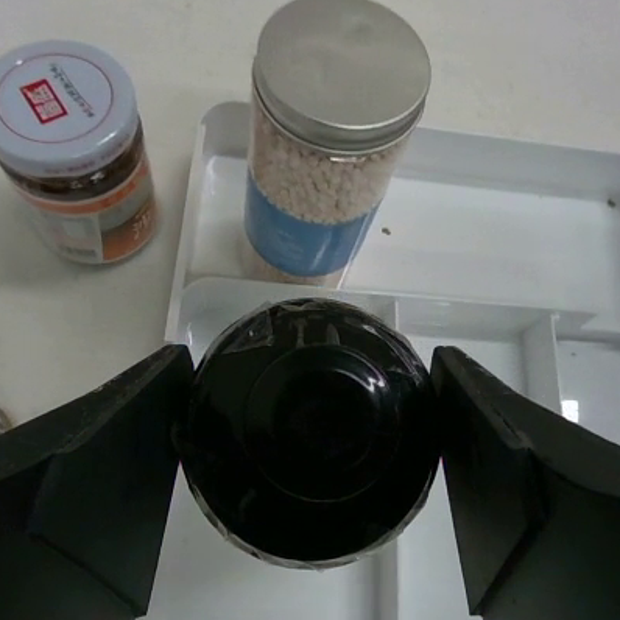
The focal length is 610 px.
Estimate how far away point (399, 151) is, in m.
0.213
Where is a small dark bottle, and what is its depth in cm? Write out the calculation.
Pixel: (304, 433)
Edges: (251, 314), (369, 550)
Size in the image = √((369 − 251)² + (550 − 314)²) = 264 px
Physical size ≈ 5.2 cm
Depth = focal length × physical size ÷ size in the image = 610 × 5.2 ÷ 264 = 12.0 cm
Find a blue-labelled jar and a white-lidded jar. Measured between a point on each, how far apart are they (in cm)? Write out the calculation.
Blue-labelled jar: pixel (343, 67), depth ≈ 19.5 cm
White-lidded jar: pixel (55, 102), depth ≈ 23.9 cm
Difference in the image plane ≈ 11.3 cm
Depth difference = 23.9 − 19.5 = 4.4 cm
Total distance = √(difference in the image plane² + depth difference²) = √(11.3² + 4.4²) = 12.1 cm
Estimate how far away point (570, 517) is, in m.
0.064
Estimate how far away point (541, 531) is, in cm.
7.4
